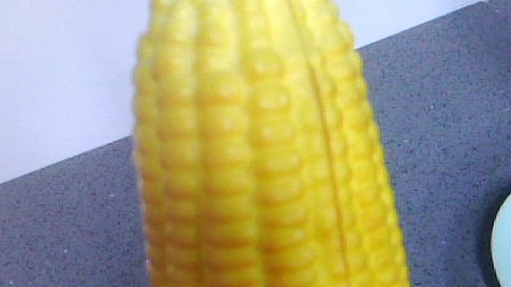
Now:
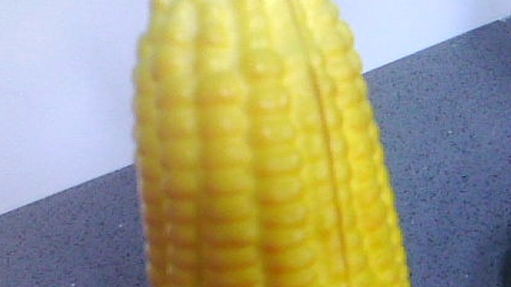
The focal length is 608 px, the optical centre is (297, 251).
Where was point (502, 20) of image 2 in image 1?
[485, 1]
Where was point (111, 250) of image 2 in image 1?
[102, 219]
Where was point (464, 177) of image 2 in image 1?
[444, 150]
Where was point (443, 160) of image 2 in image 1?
[425, 134]
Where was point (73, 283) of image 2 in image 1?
[65, 250]
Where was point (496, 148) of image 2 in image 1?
[476, 122]
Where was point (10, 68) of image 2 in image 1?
[4, 39]
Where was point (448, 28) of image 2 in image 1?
[432, 9]
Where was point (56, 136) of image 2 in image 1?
[49, 107]
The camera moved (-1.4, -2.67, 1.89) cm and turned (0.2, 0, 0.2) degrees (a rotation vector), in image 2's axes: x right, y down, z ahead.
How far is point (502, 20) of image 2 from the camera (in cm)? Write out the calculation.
In image 1: (485, 1)
Lens distortion: small
Corrected for the turn = (485, 1) rotated by (-0.2, 0, -0.2) degrees = (484, 3)
Parallax in x = 484 - 502 = -18 px
Pixels from centre = 484 - 297 = 187 px
Depth = (focal length * move right - pixels from centre * move ahead) / parallax = (608 * (-1.4) - 187 * 1.89) / (-18) = (-851.2 - 353.43) / (-18) = -1204.63 / (-18) = 66.9 cm
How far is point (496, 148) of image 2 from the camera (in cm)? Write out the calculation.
In image 1: (476, 122)
Lens distortion: small
Corrected for the turn = (476, 122) rotated by (-0.2, 0, -0.2) degrees = (475, 124)
Parallax in y = 124 - 148 = -24 px
Pixels from centre = 124 - 251 = -127 px
Depth = (focal length * move down - pixels from centre * move ahead) / parallax = (608 * (-2.67) - (-127) * 1.89) / (-24) = (-1623.36 - (-240.03)) / (-24) = -1383.33 / (-24) = 57.6 cm
